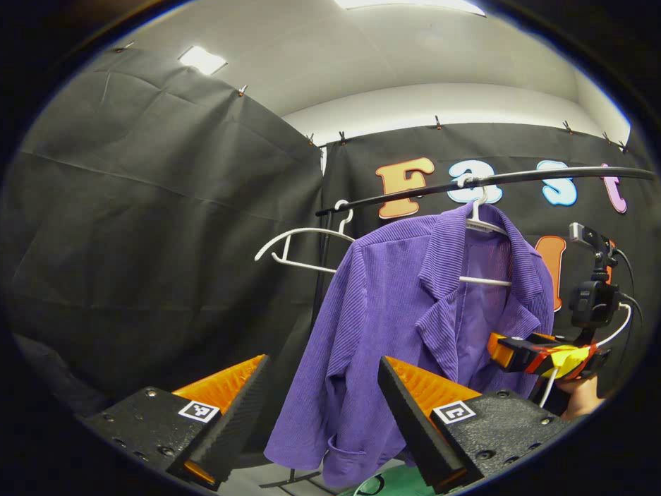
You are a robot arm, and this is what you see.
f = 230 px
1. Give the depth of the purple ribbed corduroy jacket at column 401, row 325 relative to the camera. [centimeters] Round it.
24
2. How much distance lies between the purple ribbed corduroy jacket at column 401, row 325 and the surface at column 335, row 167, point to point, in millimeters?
1057
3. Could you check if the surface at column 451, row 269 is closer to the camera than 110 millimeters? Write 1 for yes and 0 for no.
0
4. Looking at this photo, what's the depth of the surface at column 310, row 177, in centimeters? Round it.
106
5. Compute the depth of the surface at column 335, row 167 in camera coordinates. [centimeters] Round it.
112
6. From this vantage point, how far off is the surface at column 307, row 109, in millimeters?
2029
